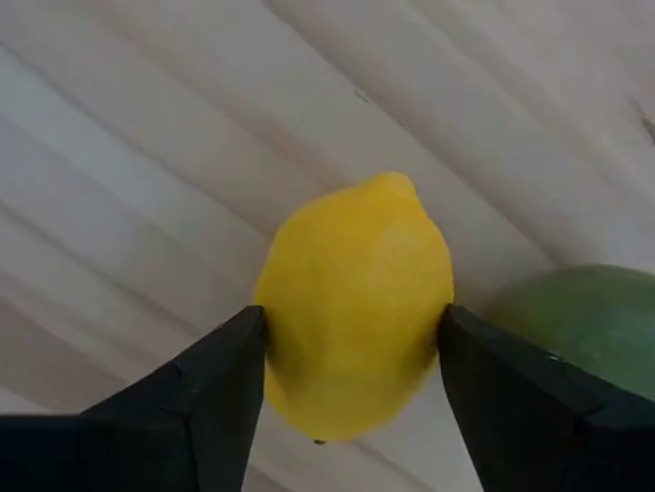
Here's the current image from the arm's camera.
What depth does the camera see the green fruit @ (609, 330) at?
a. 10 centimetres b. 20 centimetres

a.

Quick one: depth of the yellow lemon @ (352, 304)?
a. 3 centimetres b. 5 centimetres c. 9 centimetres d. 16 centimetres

c.

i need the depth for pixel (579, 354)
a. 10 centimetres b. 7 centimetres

a.

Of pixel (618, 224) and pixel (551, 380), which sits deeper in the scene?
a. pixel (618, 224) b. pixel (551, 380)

a.

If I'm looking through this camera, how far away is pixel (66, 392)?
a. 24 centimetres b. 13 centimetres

b.

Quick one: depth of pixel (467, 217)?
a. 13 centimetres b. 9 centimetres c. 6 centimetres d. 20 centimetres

a.

